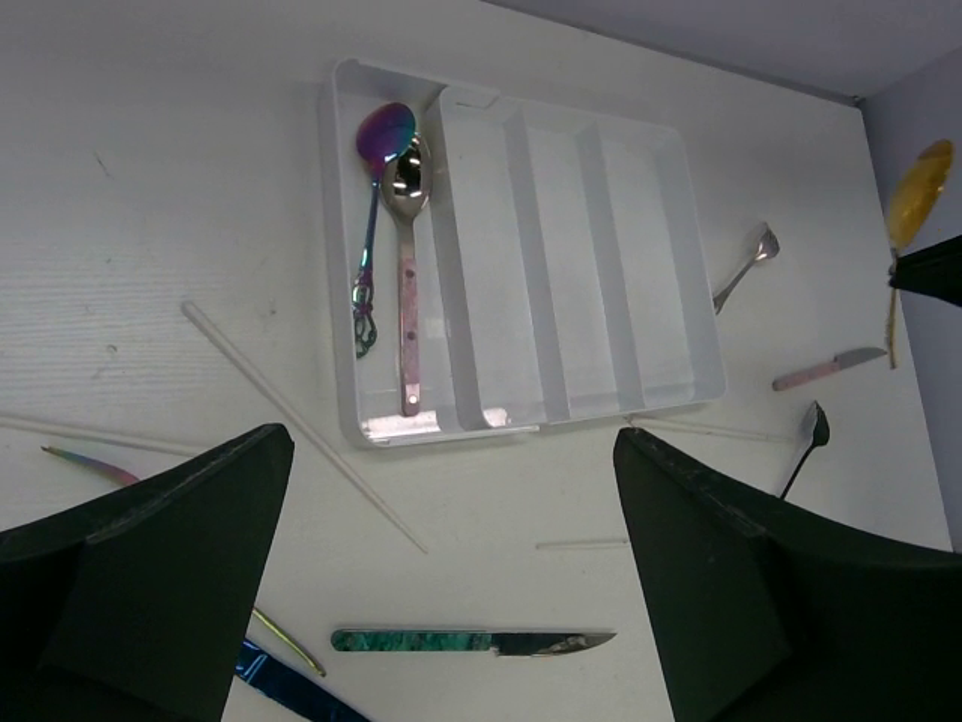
Distance the end effector must still advance to draw level with the white tray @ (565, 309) (meters)? Number only. 0.280
The green-handled knife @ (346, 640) on the left side of the tool? Reply YES or NO. YES
fingertips to the green-handled knife, forward component along the tool axis only (meters)? Number only. 0.022
I need to know which of the pale stick @ (188, 307) and the purple-iridescent spoon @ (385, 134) is closer to the gripper fingertips. pale stick
Estimate the left/right move needed to align the gripper with the white tray. Give it in meters. Number only. Positive means right. 0.082
